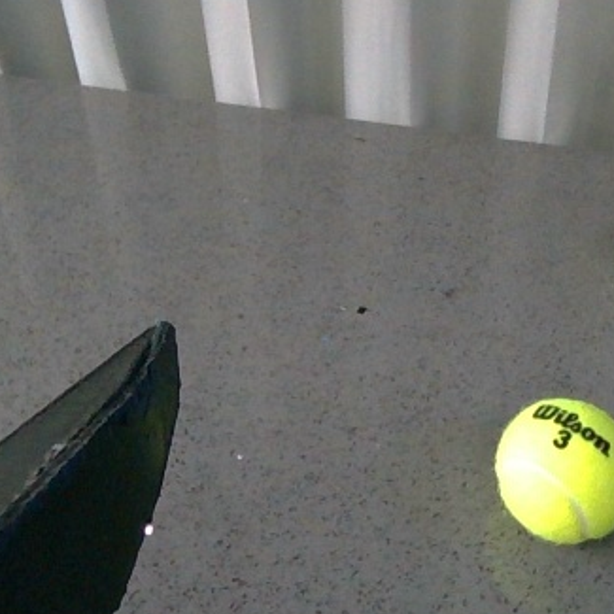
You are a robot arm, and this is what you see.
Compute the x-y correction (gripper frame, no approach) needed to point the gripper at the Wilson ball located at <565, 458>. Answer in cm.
6.4 cm right, then 21.4 cm down
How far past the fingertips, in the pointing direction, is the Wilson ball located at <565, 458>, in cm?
16.7 cm
